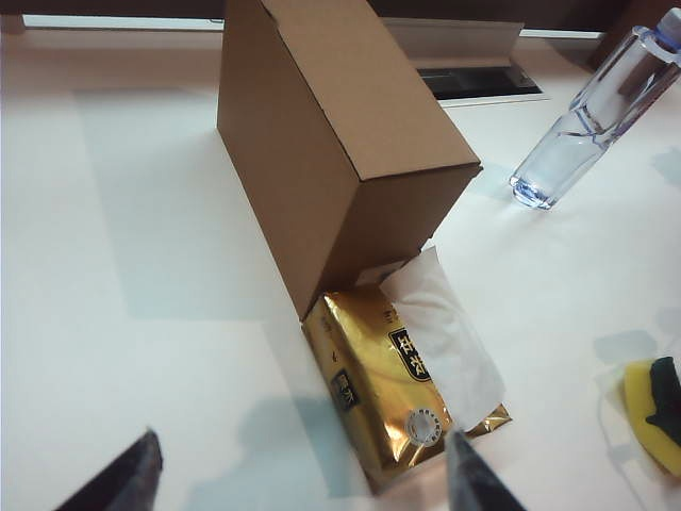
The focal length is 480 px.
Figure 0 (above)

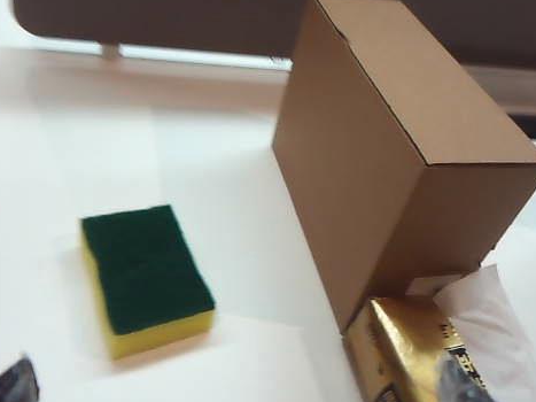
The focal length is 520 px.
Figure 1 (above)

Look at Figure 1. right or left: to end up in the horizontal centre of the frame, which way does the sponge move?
Right
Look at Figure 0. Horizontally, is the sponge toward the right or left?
Right
